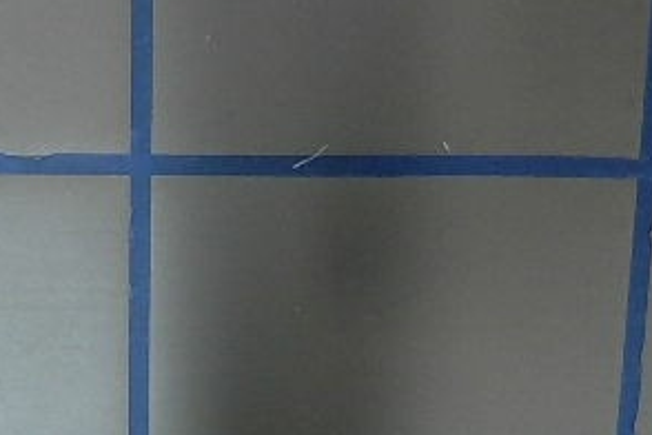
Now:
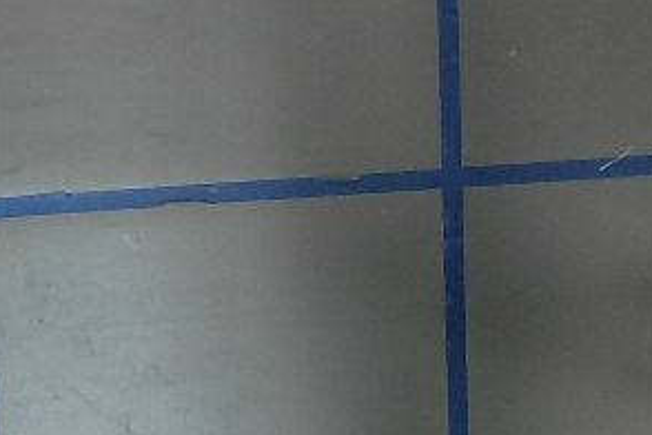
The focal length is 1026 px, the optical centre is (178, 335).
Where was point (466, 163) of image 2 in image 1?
[155, 149]
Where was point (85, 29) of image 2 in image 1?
out of view
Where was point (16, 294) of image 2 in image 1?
out of view
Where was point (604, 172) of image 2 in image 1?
[297, 169]
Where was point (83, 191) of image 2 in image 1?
out of view
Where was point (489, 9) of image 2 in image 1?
out of view
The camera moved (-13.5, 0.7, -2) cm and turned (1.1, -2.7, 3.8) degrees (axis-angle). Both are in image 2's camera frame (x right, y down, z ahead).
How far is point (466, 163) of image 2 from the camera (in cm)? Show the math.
In image 1: (155, 149)
Lens distortion: small
Without the rotation = (155, 149) rotated by (-1.1, 2.7, -3.8) degrees = (192, 170)
Disparity in x = 192 − 466 = -274 px
Pixels from centre = 192 − 178 = 14 px
Depth = (focal length × move right − pixels from centre × move ahead) ÷ disparity = (1026 × (-13.5) − 14 × (-2)) ÷ (-274) = (-13851 − (-28)) ÷ (-274) = -13823 ÷ (-274) = 50.4 cm
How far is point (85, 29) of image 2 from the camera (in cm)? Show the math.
In image 1: out of view, so can't triangulate
Depth by eye ≈ 50.1 cm
